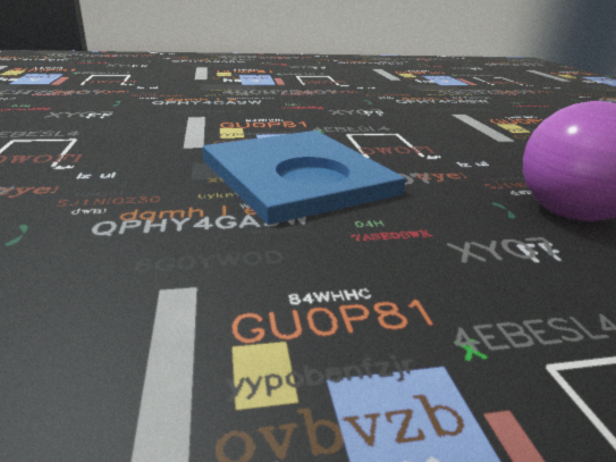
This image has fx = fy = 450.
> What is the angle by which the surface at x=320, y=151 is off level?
1°
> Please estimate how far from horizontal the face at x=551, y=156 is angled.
77°
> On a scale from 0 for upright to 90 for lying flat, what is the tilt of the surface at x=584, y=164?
13°
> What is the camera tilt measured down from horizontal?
30°
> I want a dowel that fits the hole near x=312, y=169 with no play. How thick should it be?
4.8cm
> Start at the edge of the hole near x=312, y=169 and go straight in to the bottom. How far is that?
0.7cm
